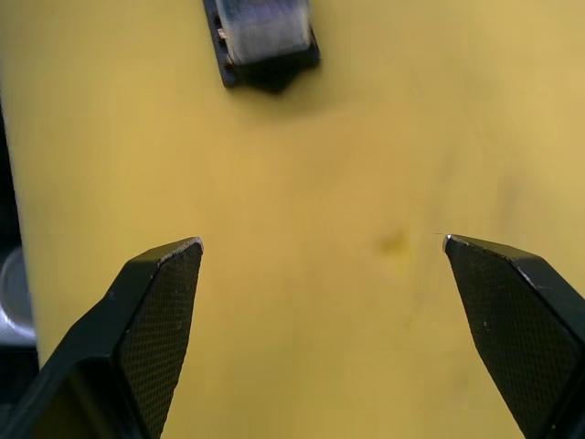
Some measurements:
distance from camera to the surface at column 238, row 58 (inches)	6.4
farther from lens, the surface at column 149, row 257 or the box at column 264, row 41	box at column 264, row 41
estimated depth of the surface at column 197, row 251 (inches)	3.9
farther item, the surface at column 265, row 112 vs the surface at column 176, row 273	surface at column 265, row 112
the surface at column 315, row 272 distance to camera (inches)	6.1
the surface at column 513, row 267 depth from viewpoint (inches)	2.9
